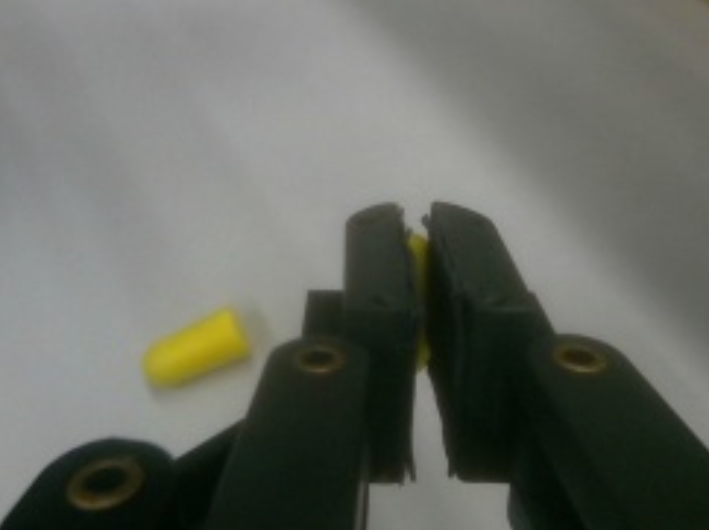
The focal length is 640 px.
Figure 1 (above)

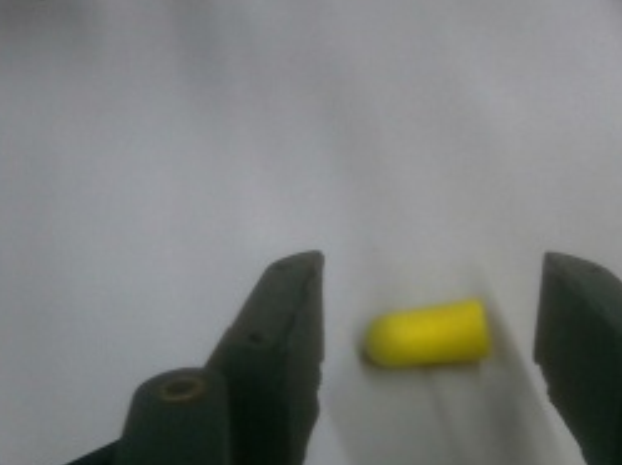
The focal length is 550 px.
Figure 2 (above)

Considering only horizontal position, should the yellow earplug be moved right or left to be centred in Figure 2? Left.
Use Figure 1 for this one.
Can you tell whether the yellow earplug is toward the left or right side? Left.
